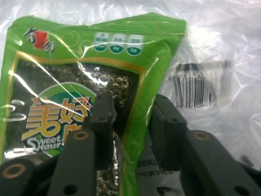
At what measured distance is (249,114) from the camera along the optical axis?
9.8 cm

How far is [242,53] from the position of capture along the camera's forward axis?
0.10 m

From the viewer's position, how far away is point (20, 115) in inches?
4.18

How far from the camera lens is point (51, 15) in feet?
0.44

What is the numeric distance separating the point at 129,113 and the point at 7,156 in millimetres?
85

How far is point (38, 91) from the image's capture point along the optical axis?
106mm

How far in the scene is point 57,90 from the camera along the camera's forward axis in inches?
4.14

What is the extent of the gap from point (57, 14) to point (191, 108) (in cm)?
12.0

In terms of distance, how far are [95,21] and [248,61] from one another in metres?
0.10

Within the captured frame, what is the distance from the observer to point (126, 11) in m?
0.12

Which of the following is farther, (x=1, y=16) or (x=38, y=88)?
(x=1, y=16)

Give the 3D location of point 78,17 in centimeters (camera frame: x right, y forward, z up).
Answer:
(-3.9, 12.9, 6.0)

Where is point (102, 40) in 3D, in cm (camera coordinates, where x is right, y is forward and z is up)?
(-1.6, 9.8, 3.2)

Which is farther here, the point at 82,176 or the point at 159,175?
the point at 159,175

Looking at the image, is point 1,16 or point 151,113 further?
point 1,16

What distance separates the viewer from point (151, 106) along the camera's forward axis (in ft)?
0.27

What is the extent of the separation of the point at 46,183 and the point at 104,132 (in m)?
0.03

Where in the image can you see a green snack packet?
[65, 82]
